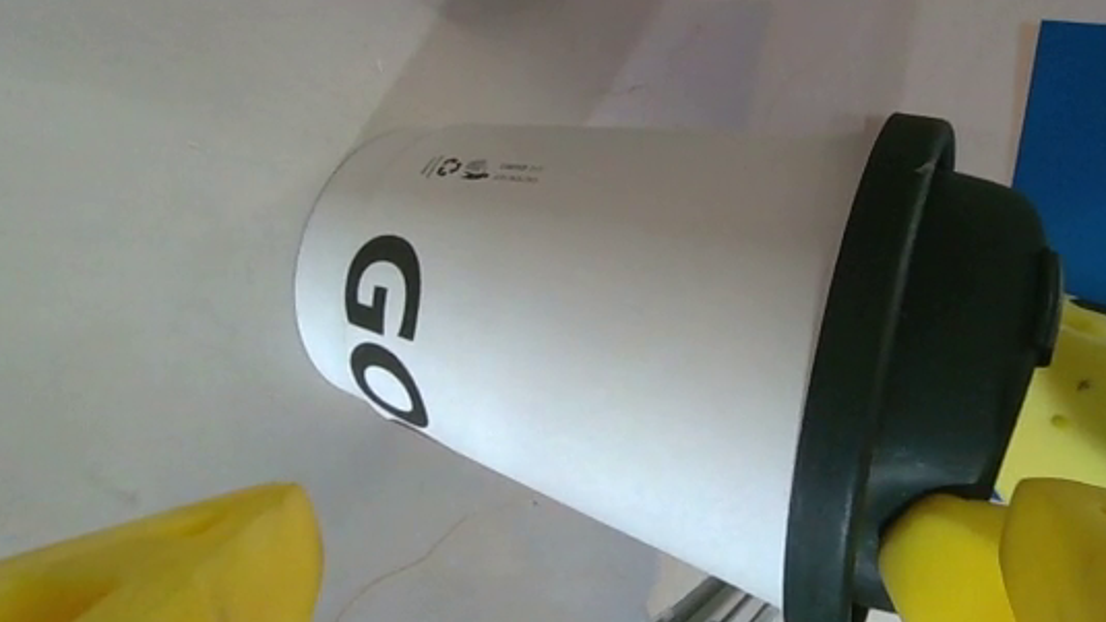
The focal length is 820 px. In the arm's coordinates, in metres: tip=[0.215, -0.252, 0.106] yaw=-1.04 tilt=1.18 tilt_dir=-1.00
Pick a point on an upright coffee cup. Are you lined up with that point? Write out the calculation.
Upright coffee cup: pixel (604, 346)
Going straight down, the gripper lands at: (120, 361)
Error right in the picture ~ 0.026 m
Error up in the picture ~ 0.005 m
Picture right, in the arm's axes = (cos(yaw), sin(yaw)) = (cos(-1.04), sin(-1.04)) = (0.506, -0.862)
Picture up, in the arm's axes = (-sin(yaw), cos(yaw)) = (0.862, 0.506)
Move = error right * picture right + error up * picture up = 0.026 * (0.506, -0.862) + 0.005 * (0.862, 0.506) = (0.017, -0.020) m
Target = tip + move = (0.215, -0.252) + (0.017, -0.020) = (0.232, -0.272) m
Length of the move = sqrt(0.017**2 + (-0.020)**2) = 0.026 m
Lined up (within 0.02 m)? 0.026 >= 0.02, so no
